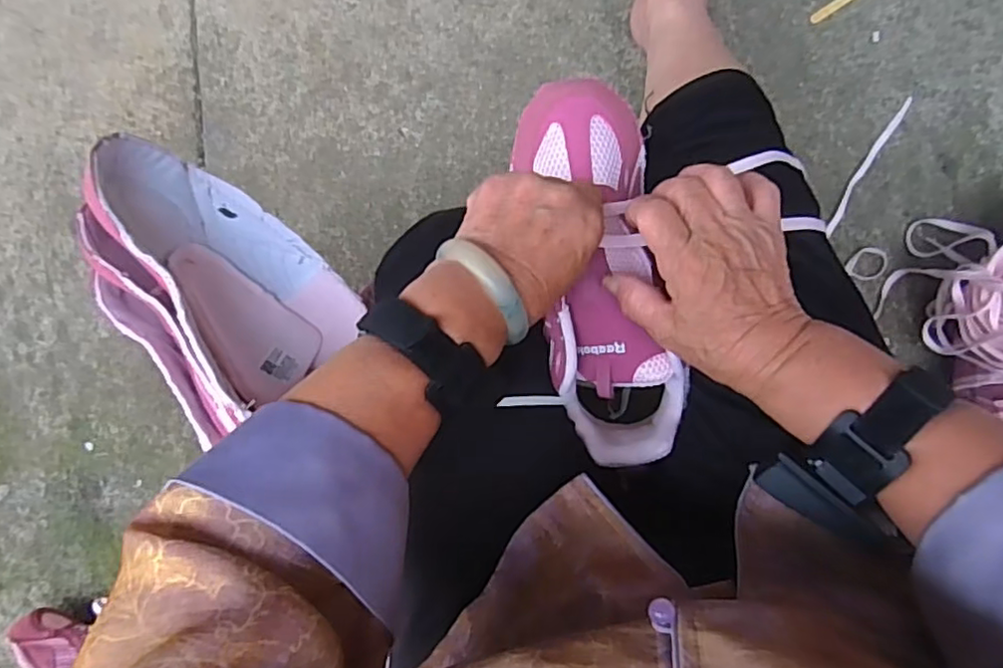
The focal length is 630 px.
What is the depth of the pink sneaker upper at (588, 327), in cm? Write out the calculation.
Endpoints: (603, 83), (593, 462)
Actual span: about 25.7 cm
Apparent span = sqrt((603 - 593)^2 + (462 - 83)^2) = 379 px
Depth = focal length * actual span / apparent span = 630 * 25.7 / 379 = 42.7 cm
